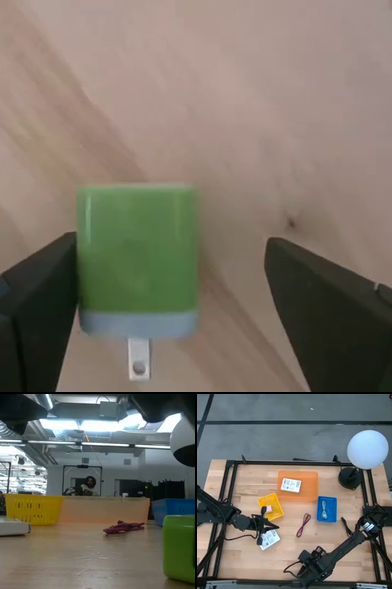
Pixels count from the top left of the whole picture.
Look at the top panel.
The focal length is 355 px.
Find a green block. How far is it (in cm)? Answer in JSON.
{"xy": [135, 251], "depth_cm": 8.4}
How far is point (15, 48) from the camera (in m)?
0.113
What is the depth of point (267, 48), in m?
0.109
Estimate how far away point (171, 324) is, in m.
0.084
